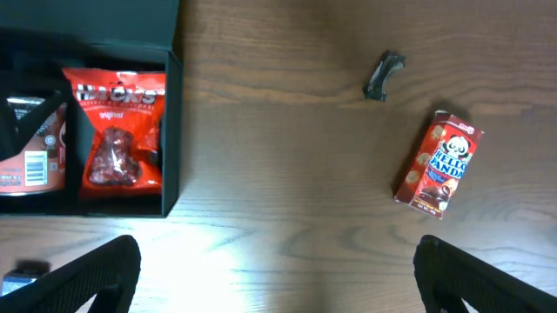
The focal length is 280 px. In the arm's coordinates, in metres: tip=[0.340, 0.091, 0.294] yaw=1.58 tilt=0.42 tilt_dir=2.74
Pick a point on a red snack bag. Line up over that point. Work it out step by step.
Red snack bag: pixel (118, 96)
Spot straight below the gripper: (238, 170)
Gap right in the image ≈ -0.138 m
Gap up in the image ≈ 0.091 m
Image right, in the arm's axes = (cos(yaw), sin(yaw)) = (cos(1.58), sin(1.58)) = (-0.009, 1.000)
Image up, in the arm's axes = (-sin(yaw), cos(yaw)) = (-1.000, -0.009)
Move = gap right × image right + gap up × image up = -0.138 × (-0.009, 1.000) + 0.091 × (-1.000, -0.009) = (-0.090, -0.139) m
Target = tip + move = (0.340, 0.091) + (-0.090, -0.139) = (0.250, -0.048) m
Distance to move = √((-0.090)² + (-0.139)²) = 0.166 m
Already lined up (within 0.02 m)? 0.166 ≥ 0.02, so no
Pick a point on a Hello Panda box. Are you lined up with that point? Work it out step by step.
Hello Panda box: pixel (426, 190)
Spot straight below the gripper: (238, 170)
Gap right in the image ≈ 0.264 m
Gap up in the image ≈ -0.028 m
Image right, in the arm's axes = (cos(yaw), sin(yaw)) = (cos(1.58), sin(1.58)) = (-0.009, 1.000)
Image up, in the arm's axes = (-sin(yaw), cos(yaw)) = (-1.000, -0.009)
Move = gap right × image right + gap up × image up = 0.264 × (-0.009, 1.000) + (-0.028) × (-1.000, -0.009) = (0.026, 0.264) m
Target = tip + move = (0.340, 0.091) + (0.026, 0.264) = (0.366, 0.355) m
Distance to move = √(0.026² + 0.264²) = 0.265 m
Lined up (within 0.02 m)? 0.265 ≥ 0.02, so no
